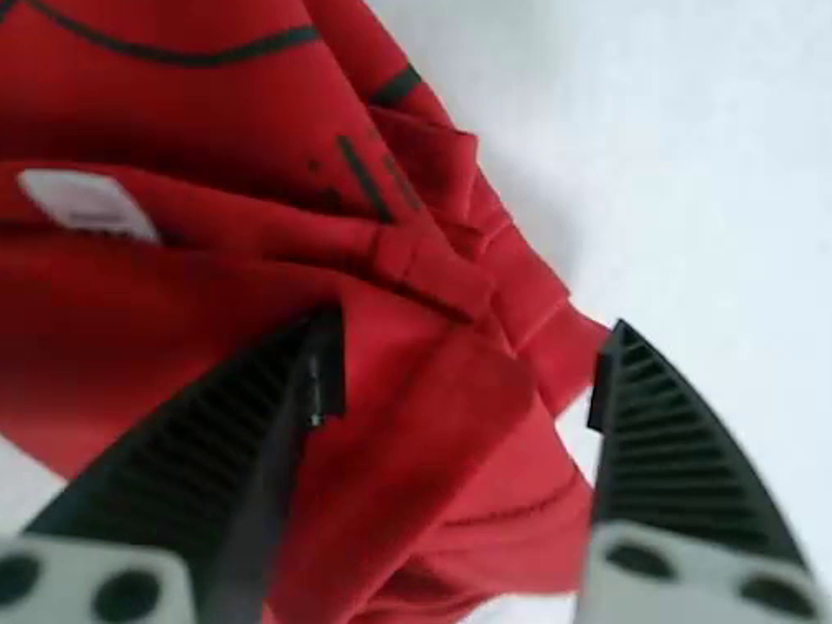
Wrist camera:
Please tell me how long the white label is.
[1] 4 cm
[2] 9 cm
[3] 2 cm
[4] 1 cm
3
